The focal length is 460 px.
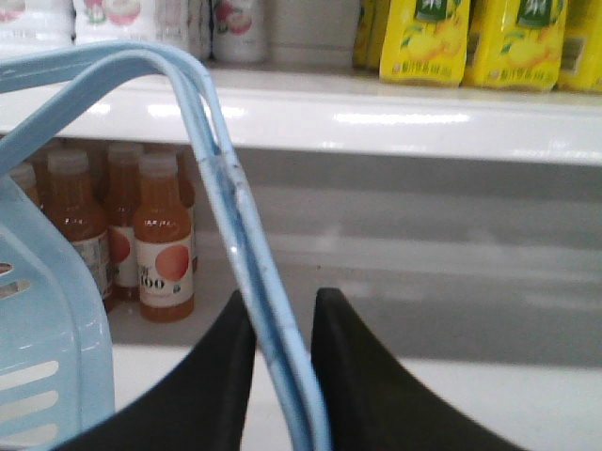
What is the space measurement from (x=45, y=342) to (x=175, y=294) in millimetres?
259

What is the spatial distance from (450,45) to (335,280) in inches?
14.49

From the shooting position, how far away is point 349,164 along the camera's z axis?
1.990ft

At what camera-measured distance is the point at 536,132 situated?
262 mm

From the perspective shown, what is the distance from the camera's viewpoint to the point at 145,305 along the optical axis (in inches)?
20.32

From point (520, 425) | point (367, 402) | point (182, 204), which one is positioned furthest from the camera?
point (182, 204)

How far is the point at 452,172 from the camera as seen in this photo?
0.622m

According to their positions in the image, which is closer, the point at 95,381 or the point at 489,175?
the point at 95,381

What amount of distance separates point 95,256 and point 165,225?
0.276ft

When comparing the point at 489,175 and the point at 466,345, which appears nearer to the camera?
the point at 466,345

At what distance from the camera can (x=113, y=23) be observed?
1.016ft

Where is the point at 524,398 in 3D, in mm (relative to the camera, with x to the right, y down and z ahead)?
(227, 183, 448)

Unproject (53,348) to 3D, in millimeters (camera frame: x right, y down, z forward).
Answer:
(-125, 75, 250)

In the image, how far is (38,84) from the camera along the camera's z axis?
14.3cm

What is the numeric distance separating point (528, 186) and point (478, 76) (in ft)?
1.202

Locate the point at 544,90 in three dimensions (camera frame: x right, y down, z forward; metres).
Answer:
(0.178, -0.082, 0.323)

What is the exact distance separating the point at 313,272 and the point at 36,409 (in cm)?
43.9

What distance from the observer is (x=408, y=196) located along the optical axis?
0.635m

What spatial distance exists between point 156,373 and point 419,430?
445mm

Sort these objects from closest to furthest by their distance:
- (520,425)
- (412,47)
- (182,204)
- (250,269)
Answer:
(250,269)
(412,47)
(520,425)
(182,204)

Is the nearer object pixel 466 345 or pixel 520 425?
pixel 520 425

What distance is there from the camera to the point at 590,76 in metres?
0.341

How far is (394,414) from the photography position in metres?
0.066
